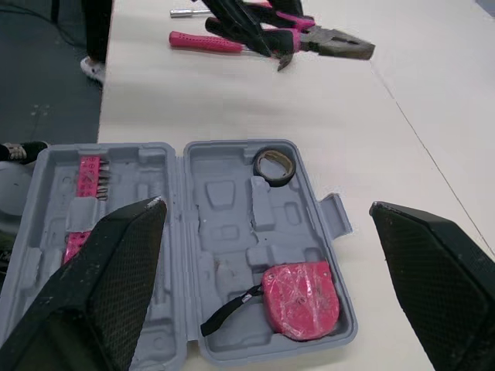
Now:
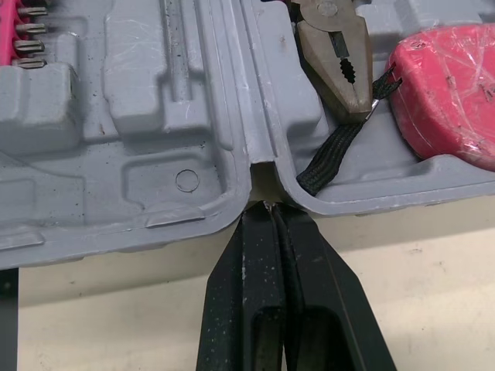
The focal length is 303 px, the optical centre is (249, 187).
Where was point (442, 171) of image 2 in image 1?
[275, 343]
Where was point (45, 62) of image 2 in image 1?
hidden
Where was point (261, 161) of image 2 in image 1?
[192, 340]
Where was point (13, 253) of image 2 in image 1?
out of view
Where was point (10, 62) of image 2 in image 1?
hidden
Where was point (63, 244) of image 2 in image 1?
out of view
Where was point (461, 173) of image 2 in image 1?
[282, 344]
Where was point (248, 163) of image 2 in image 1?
[186, 340]
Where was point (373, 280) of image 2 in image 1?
out of view
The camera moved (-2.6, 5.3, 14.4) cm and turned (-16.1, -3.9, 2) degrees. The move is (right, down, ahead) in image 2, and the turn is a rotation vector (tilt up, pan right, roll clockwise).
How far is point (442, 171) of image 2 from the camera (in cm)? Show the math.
Same point in image 1: (275, 343)
Lens distortion: small
With the camera's turn undone = (275, 343) rotated by (16.1, 3.9, -2) degrees = (296, 246)
Parallax in x = 296 - 442 = -146 px
Pixels from centre = 296 - 249 = 47 px
Depth = (focal length · move right - pixels from centre · move ahead) / parallax = (303 · (-2.6) - 47 · 14.4) / (-146) = (-787.8 - 676.8) / (-146) = -1464.6 / (-146) = 10.0 cm
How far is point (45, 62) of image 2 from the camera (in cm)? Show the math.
Same point in image 1: hidden, so can't triangulate
Estimated depth ≈ 10.3 cm
